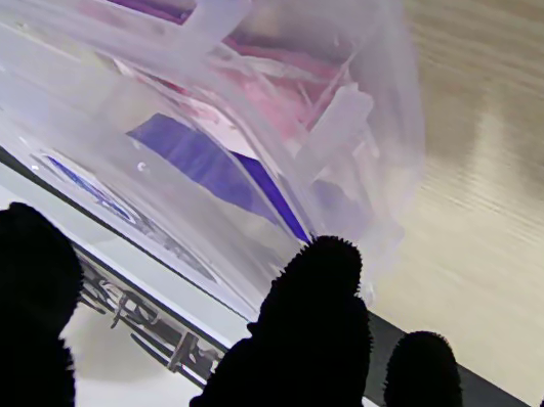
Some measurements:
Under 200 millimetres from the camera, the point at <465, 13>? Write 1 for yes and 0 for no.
1

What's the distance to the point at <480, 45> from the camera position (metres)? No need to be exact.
0.15

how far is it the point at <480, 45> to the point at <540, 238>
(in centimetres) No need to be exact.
9

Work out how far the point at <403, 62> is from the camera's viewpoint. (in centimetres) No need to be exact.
17

